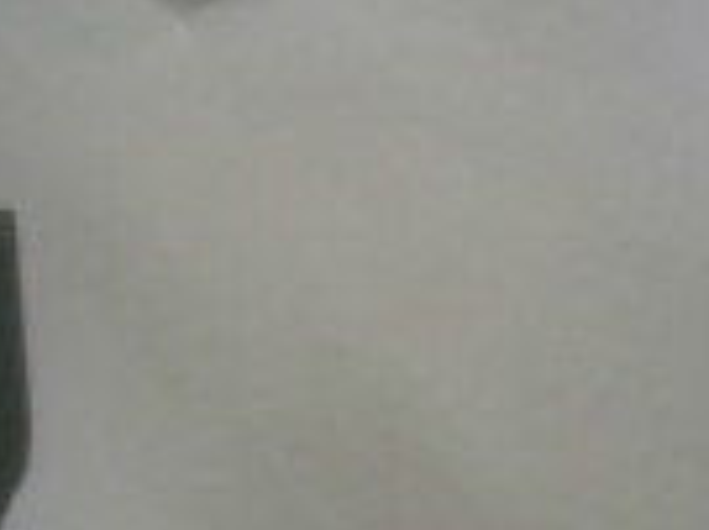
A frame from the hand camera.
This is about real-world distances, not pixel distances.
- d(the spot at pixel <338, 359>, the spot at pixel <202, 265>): 3.3 cm.
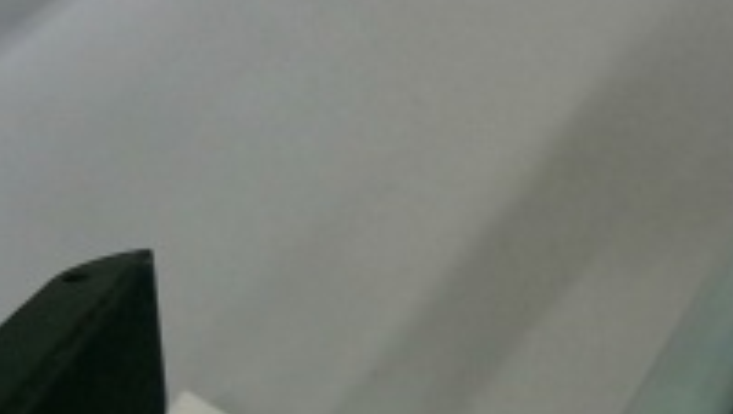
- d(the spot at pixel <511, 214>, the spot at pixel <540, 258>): 1.7 cm.
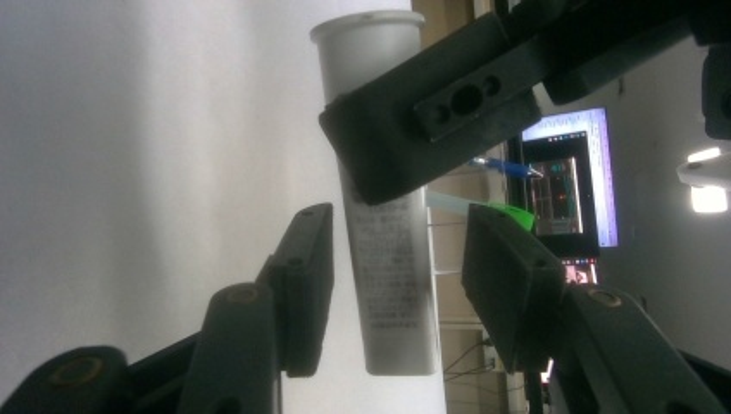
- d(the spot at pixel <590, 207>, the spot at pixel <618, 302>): 175.4 cm.
